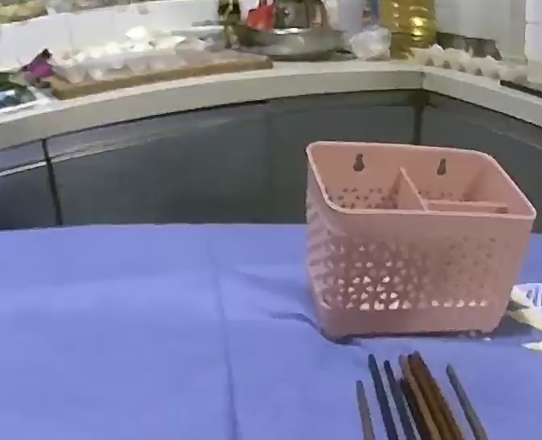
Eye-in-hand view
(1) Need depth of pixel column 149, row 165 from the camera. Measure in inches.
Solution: Approximately 30.4 inches
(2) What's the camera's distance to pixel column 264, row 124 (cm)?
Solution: Approximately 85.7 centimetres
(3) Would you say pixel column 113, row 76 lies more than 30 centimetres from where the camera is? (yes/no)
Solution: Yes
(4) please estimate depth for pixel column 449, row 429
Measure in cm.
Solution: Approximately 27.5 centimetres
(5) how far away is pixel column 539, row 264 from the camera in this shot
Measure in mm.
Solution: Approximately 485 millimetres
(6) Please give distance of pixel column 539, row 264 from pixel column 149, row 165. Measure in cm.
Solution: Approximately 57.3 centimetres
